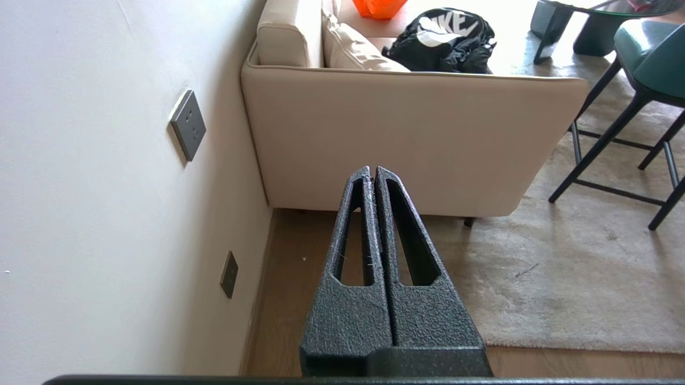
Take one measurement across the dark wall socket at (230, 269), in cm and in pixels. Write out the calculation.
Physical span ≈ 8.6 cm
Opposite edges: (225, 293), (233, 256)
Span in pixels = √((233 - 225)² + (293 - 256)²) = 38 px
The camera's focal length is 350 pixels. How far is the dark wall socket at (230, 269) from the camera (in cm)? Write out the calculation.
Depth = focal length · physical span / span in pixels = 350 · 8.6 / 38 = 79.2 cm
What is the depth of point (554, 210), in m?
1.404
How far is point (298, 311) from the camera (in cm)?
112.6
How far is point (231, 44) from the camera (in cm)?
74.5
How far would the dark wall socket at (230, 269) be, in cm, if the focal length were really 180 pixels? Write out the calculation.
Depth = focal length · physical span / span in pixels = 180 · 8.6 / 38 = 40.7 cm
